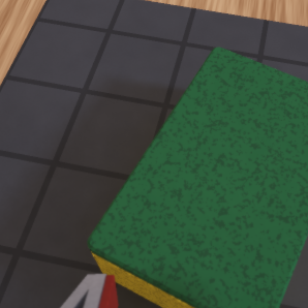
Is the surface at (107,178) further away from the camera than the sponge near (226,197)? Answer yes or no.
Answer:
yes
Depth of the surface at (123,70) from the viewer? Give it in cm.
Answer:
25.1 centimetres
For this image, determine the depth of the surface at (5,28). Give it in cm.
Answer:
27.1 centimetres
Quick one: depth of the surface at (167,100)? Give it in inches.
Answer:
9.5 inches
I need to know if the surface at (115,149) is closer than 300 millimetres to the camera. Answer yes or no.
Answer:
yes
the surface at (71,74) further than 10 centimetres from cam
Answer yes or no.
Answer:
yes
